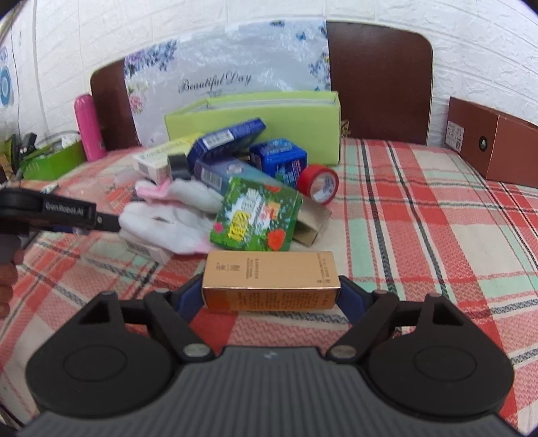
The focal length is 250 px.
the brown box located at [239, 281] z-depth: 12 centimetres.
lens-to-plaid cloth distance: 23 centimetres.
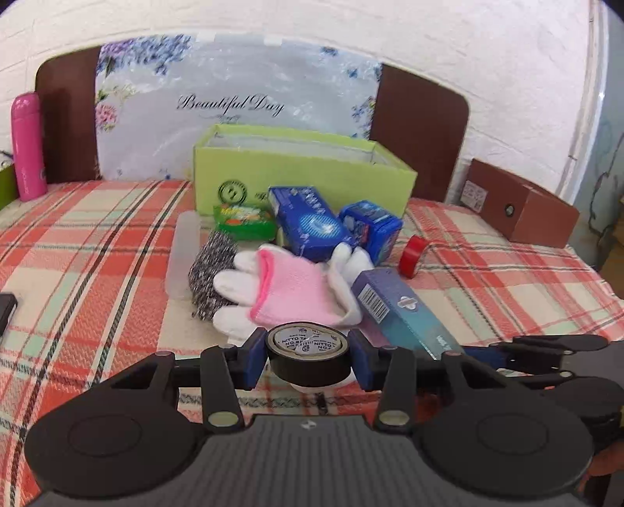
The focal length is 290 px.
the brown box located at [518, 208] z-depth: 42 centimetres.
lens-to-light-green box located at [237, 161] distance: 30 centimetres.
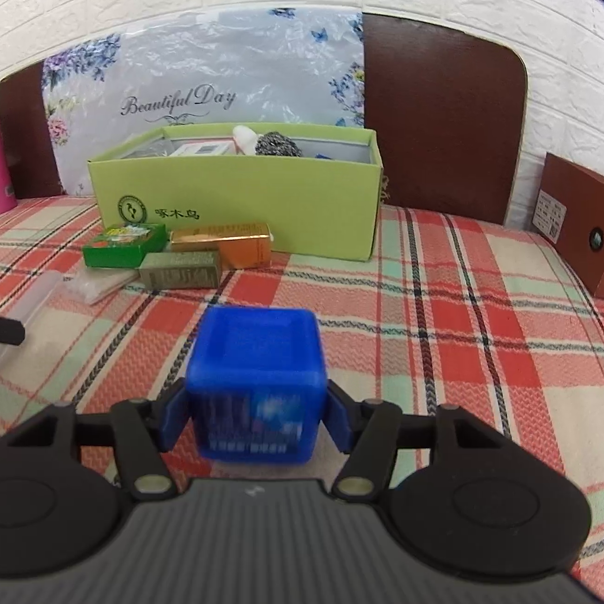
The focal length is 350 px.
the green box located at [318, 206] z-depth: 27 centimetres.
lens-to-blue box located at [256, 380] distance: 11 centimetres.
